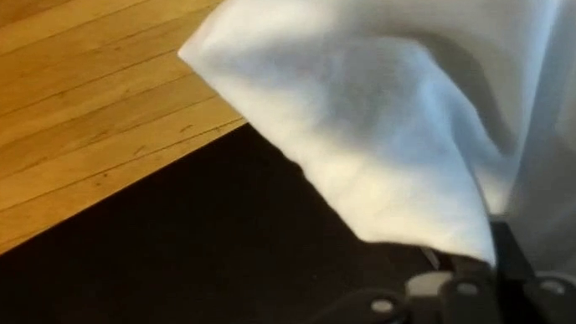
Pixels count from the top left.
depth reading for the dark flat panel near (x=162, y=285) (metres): 0.7
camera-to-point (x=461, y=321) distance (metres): 0.1
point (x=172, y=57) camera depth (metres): 1.3
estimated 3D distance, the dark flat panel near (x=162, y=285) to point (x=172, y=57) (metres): 0.7
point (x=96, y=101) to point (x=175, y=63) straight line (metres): 0.2
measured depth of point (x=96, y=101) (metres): 1.3
